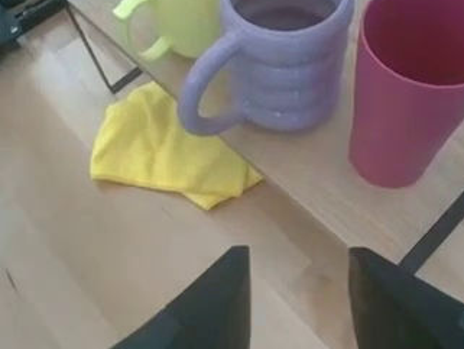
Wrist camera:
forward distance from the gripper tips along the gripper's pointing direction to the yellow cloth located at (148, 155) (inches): 16
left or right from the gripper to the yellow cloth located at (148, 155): left
